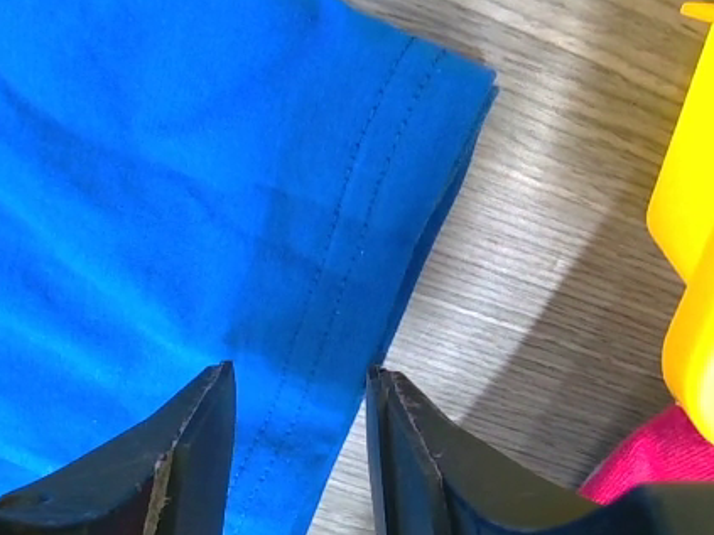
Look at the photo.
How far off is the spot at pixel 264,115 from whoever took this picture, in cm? 14.2 centimetres
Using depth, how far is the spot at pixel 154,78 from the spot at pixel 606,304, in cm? 12.0 centimetres
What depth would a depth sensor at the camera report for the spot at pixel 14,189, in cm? 14.8 centimetres
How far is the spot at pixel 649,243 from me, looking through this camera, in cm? 16.1 centimetres
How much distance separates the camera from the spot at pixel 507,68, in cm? 14.3 centimetres
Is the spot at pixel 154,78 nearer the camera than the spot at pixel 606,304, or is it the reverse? The spot at pixel 154,78
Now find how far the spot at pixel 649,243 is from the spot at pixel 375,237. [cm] 6.6 centimetres
